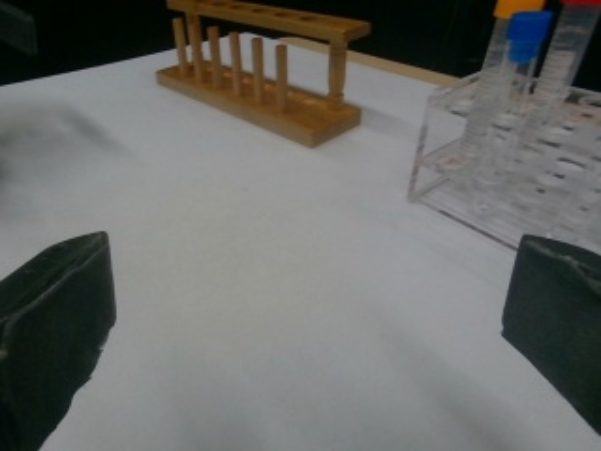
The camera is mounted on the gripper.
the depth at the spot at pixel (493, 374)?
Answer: approximately 17.8cm
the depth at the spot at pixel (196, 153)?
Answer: approximately 33.2cm
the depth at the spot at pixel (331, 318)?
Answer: approximately 19.9cm
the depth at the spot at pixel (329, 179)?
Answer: approximately 30.1cm
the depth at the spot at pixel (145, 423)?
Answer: approximately 15.4cm
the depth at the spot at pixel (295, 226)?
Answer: approximately 25.6cm
